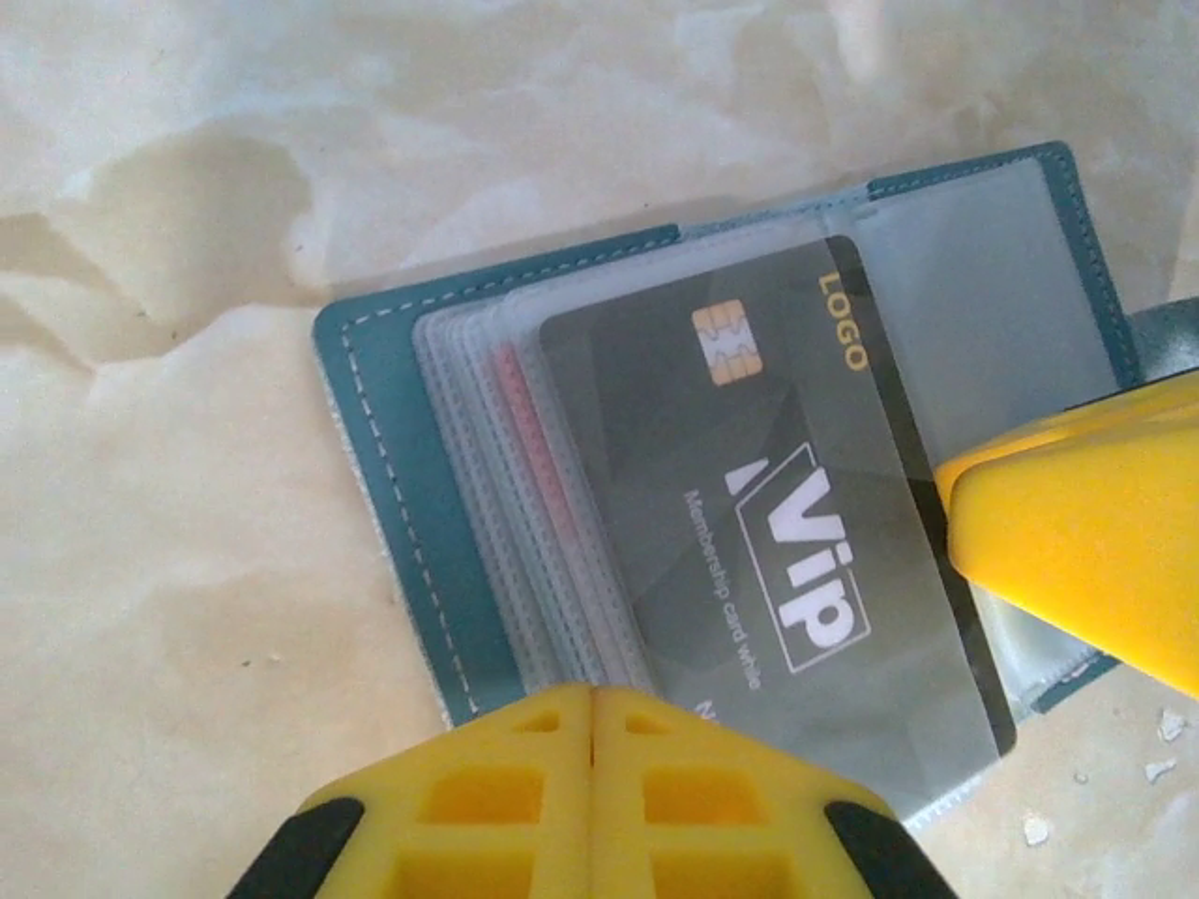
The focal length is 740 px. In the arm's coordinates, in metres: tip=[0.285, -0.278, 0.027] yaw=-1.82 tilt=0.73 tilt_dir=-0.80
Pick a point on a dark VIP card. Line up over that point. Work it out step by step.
Dark VIP card: at (787, 527)
Spot straight below the gripper: (552, 706)
Gap right in the image ≈ 0.027 m
Gap up in the image ≈ 0.025 m
Image right, in the arm's axes = (cos(yaw), sin(yaw)) = (cos(-1.82), sin(-1.82)) = (-0.247, -0.969)
Image up, in the arm's axes = (-sin(yaw), cos(yaw)) = (0.969, -0.247)
Move = gap right × image right + gap up × image up = 0.027 × (-0.247, -0.969) + 0.025 × (0.969, -0.247) = (0.018, -0.032) m
Target = tip + move = (0.285, -0.278) + (0.018, -0.032) = (0.303, -0.310) m
Length of the move = √(0.018² + (-0.032)²) = 0.037 m
Already lined up (within 0.02 m)? 0.037 ≥ 0.02, so no
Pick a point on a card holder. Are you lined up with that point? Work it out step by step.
Card holder: at (379, 478)
Spot straight below the gripper: (552, 706)
Gap right in the image ≈ -0.027 m
Gap up in the image ≈ 0.031 m
Image right, in the arm's axes = (cos(yaw), sin(yaw)) = (cos(-1.82), sin(-1.82)) = (-0.247, -0.969)
Image up, in the arm's axes = (-sin(yaw), cos(yaw)) = (0.969, -0.247)
Move = gap right × image right + gap up × image up = -0.027 × (-0.247, -0.969) + 0.031 × (0.969, -0.247) = (0.037, 0.019) m
Target = tip + move = (0.285, -0.278) + (0.037, 0.019) = (0.322, -0.259) m
Length of the move = √(0.037² + 0.019²) = 0.042 m
Lined up (within 0.02 m)? 0.042 ≥ 0.02, so no
